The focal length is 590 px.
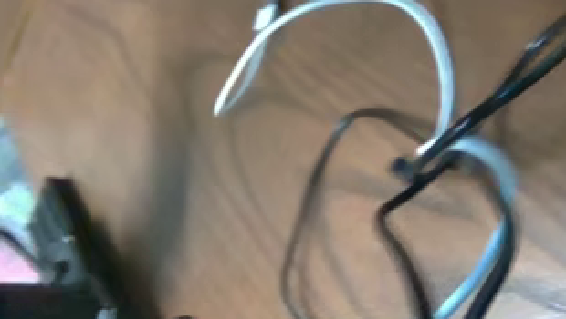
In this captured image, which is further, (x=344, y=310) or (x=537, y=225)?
(x=344, y=310)

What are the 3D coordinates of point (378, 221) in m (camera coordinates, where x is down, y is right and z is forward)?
(0.030, 0.047, 0.280)

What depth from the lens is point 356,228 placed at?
0.293m

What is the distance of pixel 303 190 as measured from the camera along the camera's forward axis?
33.1 centimetres

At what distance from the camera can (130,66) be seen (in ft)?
1.836

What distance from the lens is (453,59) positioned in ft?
0.865

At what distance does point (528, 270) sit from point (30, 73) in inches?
29.51

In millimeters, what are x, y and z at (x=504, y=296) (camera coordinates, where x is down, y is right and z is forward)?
(54, 87, 221)

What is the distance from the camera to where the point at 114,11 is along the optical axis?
2.036 ft

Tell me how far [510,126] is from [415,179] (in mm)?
53

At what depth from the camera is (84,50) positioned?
667 mm

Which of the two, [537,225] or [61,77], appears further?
[61,77]

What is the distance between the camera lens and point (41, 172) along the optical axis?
70.2 cm

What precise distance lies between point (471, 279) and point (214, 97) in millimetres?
251

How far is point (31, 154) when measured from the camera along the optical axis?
0.745 meters

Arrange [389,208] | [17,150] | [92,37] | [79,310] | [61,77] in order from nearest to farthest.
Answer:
1. [389,208]
2. [79,310]
3. [92,37]
4. [61,77]
5. [17,150]

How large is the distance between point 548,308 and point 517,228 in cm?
3.3

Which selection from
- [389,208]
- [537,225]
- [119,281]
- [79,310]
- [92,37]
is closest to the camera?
[537,225]

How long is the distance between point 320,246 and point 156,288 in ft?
0.580

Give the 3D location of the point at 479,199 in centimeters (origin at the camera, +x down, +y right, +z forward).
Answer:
(1.7, 8.2, 23.8)

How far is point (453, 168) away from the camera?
0.827ft

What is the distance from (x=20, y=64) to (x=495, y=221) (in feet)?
2.564

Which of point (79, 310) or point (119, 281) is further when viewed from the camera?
point (119, 281)
